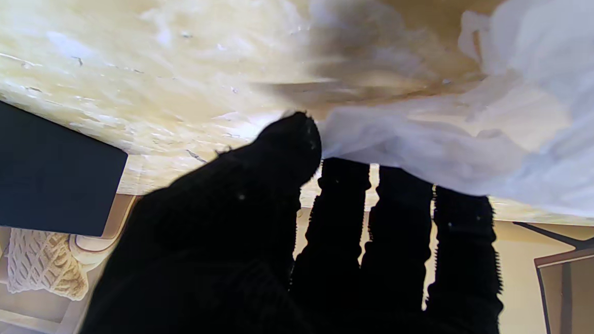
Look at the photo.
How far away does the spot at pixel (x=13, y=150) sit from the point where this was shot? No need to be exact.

~0.19 m

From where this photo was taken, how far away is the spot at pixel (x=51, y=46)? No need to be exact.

~0.12 m

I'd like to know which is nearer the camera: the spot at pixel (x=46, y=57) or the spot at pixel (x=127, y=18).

The spot at pixel (x=127, y=18)

